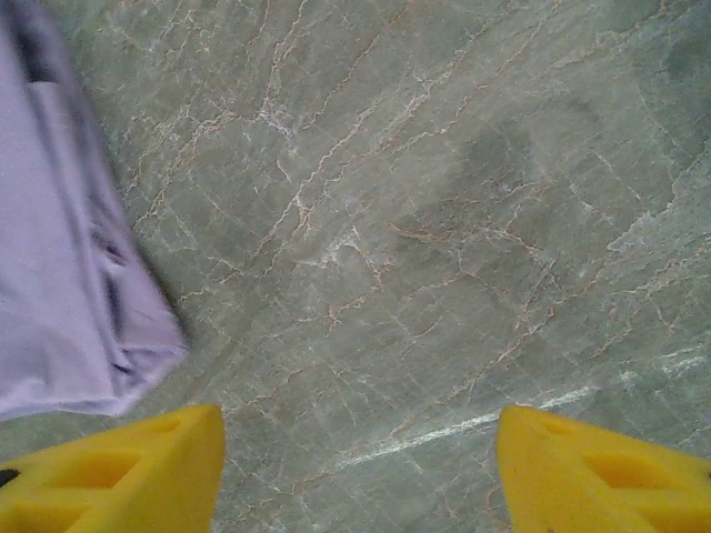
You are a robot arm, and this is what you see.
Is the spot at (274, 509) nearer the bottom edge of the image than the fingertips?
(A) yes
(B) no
(A)
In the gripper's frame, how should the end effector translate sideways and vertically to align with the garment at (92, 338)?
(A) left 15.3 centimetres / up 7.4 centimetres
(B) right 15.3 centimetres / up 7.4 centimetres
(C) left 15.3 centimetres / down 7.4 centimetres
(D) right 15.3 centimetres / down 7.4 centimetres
(C)
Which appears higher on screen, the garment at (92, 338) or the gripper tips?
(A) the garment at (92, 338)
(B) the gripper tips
(A)
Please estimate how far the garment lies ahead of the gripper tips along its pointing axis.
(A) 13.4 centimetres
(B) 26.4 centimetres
(A)
